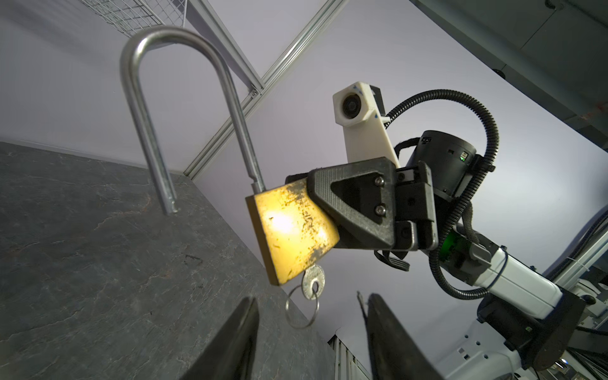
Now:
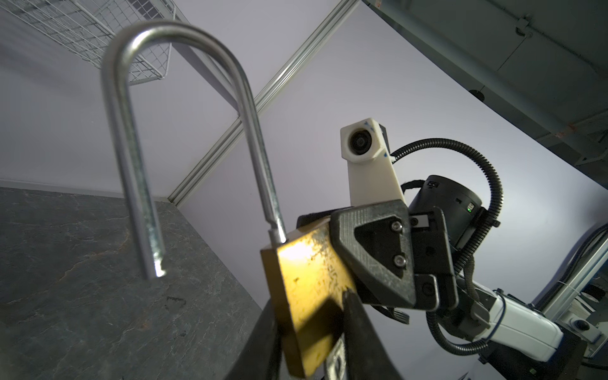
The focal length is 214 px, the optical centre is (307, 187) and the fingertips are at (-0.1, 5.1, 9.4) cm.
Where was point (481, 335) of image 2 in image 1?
[482, 282]
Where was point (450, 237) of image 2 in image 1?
[442, 187]
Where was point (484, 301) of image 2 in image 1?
[486, 246]
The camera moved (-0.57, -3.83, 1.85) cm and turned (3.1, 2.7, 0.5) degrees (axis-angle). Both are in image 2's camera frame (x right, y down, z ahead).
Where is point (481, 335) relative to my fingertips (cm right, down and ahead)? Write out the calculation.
Same point in image 1: (482, 282)
Lens distortion: small
Corrected for the turn = (482, 282) rotated by (-3.1, -2.7, -0.5) degrees = (471, 291)
Parallax in y = 291 − 335 = -44 px
Pixels from centre = 291 − 187 = 104 px
Depth = (focal length × move down − pixels from centre × move ahead) / parallax = (214 × (-3.83) − 104 × 1.85) / (-44) = (-819.62 − 192.4) / (-44) = -1012.02 / (-44) = 23.0 cm
Right of the camera ≈ 18.7 cm
Down from the camera ≈ 14.9 cm
Offset = (right, down, depth) − fingertips = (18.7, 14.9, 23.0) − (-0.1, 5.1, 9.4) = (18.8, 9.8, 13.6) cm
Would the fingertips close on that exact spot? no
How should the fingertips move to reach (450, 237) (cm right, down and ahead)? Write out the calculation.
Same point in image 1: (442, 187)
Lens distortion: small, but non-square pixels can throw off triangulation
Depth by eye ≈ 20.5 cm
Right of the camera ≈ 13.7 cm
Down from the camera ≈ 4.5 cm
Offset = (right, down, depth) − fingertips = (13.7, 4.5, 20.5) − (-0.1, 5.1, 9.4) = (13.8, -0.6, 11.1) cm
Would the fingertips close on that exact spot? no
